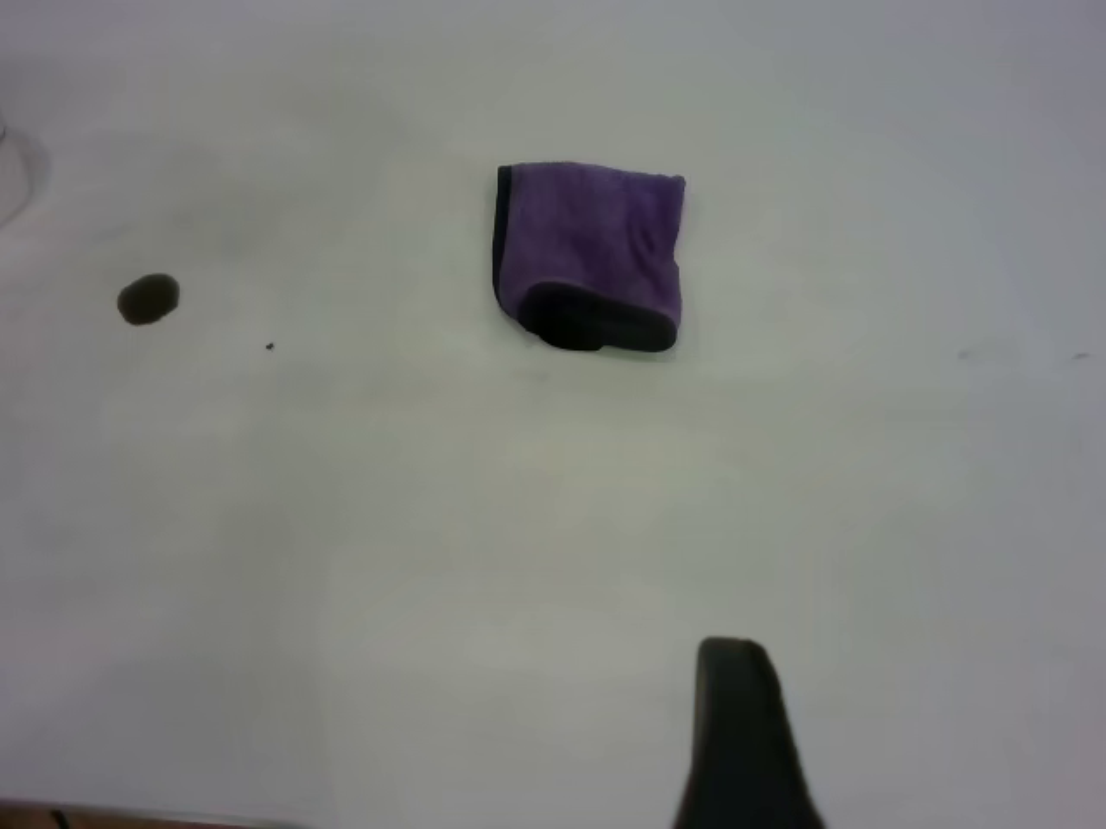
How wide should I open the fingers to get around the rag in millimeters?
100 millimeters
